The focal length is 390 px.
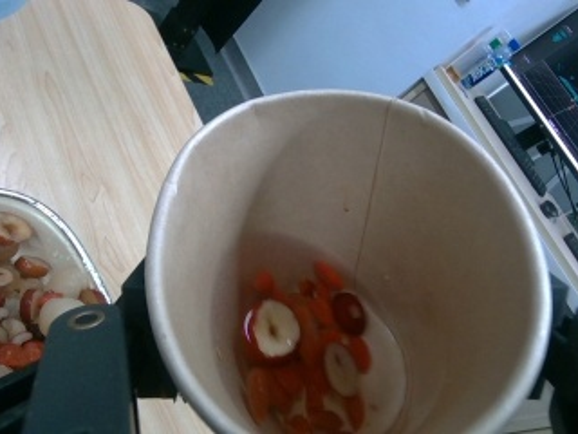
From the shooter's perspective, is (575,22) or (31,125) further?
(575,22)

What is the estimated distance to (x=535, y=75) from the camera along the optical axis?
55.84 inches

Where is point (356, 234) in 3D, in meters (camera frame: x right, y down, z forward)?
(0.023, 0.006, 0.133)

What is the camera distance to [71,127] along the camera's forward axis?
1.301 ft

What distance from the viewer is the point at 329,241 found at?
139 mm

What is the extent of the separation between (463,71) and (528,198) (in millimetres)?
465

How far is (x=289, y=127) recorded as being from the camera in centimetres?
9.9

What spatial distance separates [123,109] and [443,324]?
451 millimetres

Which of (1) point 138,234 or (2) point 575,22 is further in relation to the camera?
(2) point 575,22

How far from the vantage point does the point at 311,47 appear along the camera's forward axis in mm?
1584

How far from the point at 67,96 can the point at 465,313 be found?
1.470 ft

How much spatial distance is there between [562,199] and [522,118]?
37.5 centimetres

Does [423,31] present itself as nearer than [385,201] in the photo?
No

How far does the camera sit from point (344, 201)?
0.124 m

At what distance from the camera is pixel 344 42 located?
58.58 inches

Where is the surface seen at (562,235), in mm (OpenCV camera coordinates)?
(906, 63, 1283)

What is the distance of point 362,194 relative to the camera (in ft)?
0.390

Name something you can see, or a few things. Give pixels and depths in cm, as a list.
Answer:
- cup (344, 181): 11.7 cm
